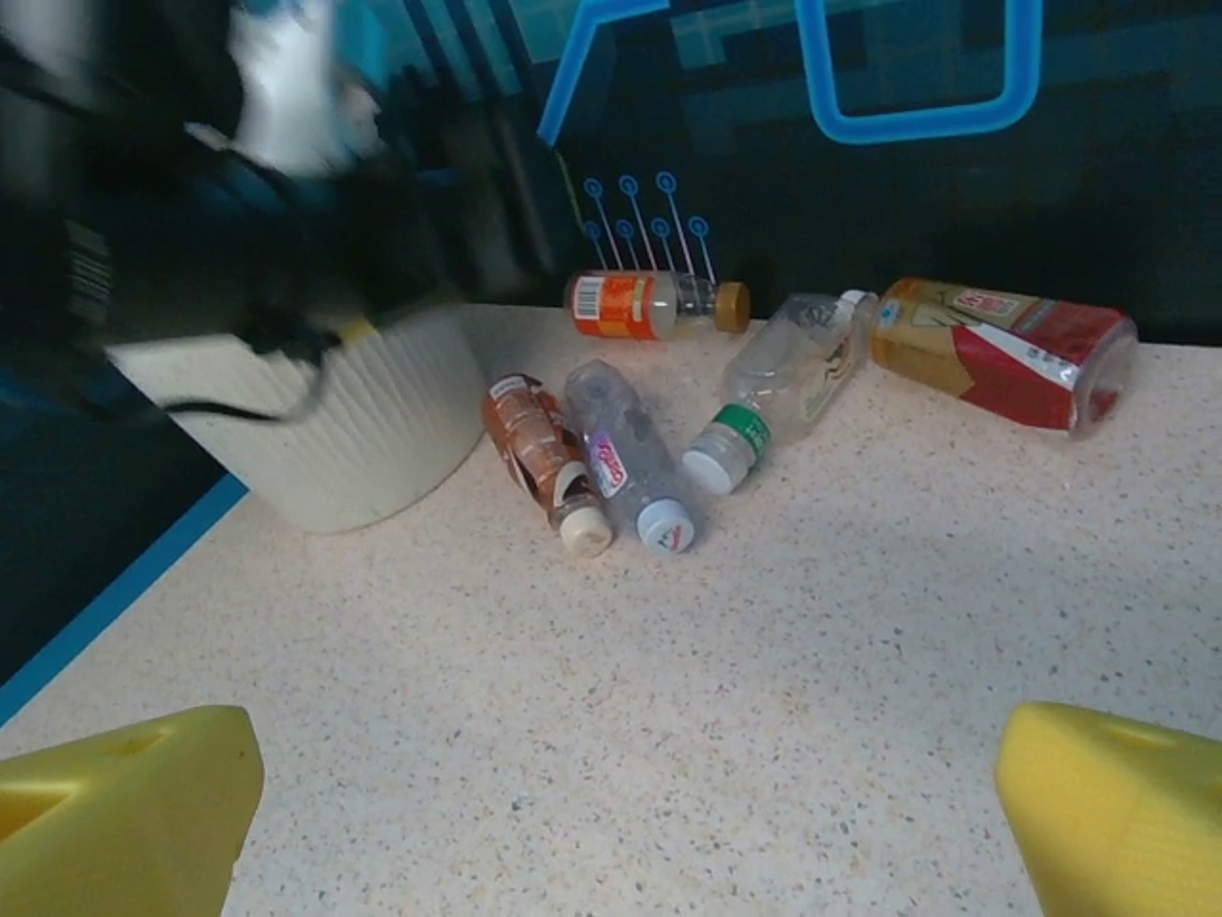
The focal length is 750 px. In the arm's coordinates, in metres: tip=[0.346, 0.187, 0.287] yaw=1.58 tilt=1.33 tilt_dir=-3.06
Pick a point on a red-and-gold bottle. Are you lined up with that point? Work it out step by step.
Red-and-gold bottle: pixel (993, 350)
Where the gripper would land, going straight down: below the image
Offset right in the image ≈ 0.161 m
Offset up in the image ≈ 0.320 m
Image right, in the arm's axes = (cos(yaw), sin(yaw)) = (cos(1.58), sin(1.58)) = (-0.009, 1.000)
Image up, in the arm's axes = (-sin(yaw), cos(yaw)) = (-1.000, -0.009)
Move = offset right · image right + offset up · image up = 0.161 · (-0.009, 1.000) + 0.320 · (-1.000, -0.009) = (-0.321, 0.158) m
Target = tip + move = (0.346, 0.187) + (-0.321, 0.158) = (0.025, 0.345) m
Distance to move = √((-0.321)² + 0.158²) = 0.358 m
Lined up (within 0.02 m)? 0.358 ≥ 0.02, so no
